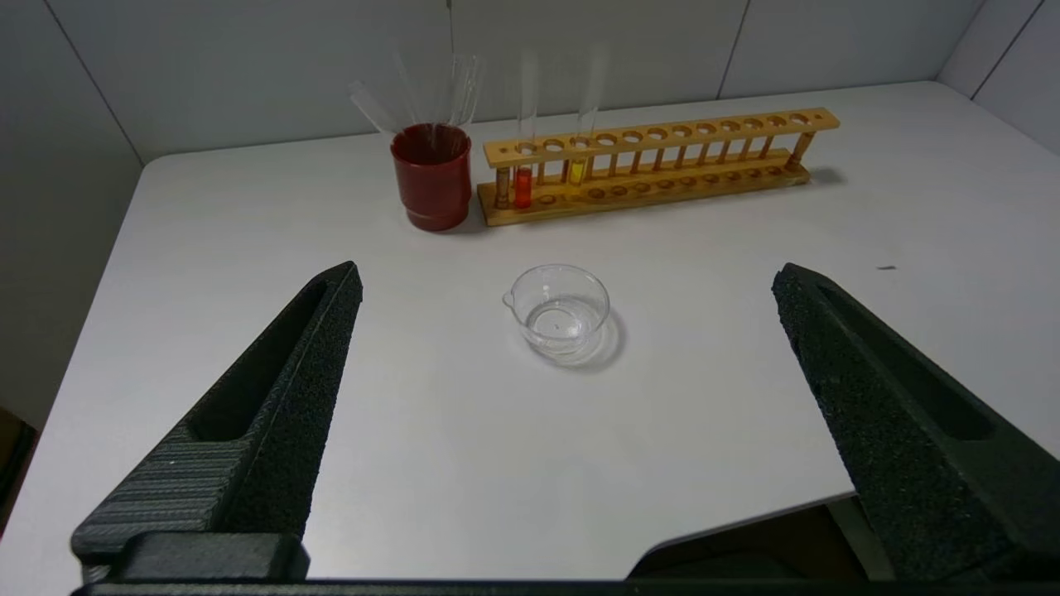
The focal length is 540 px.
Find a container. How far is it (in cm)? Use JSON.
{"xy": [561, 310], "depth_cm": 51.1}
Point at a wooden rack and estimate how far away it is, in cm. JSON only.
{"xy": [662, 161], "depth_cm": 64.9}
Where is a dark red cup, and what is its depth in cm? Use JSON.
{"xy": [431, 175], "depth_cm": 52.1}
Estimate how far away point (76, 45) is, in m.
0.57
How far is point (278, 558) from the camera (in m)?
0.06
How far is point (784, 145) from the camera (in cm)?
70.6
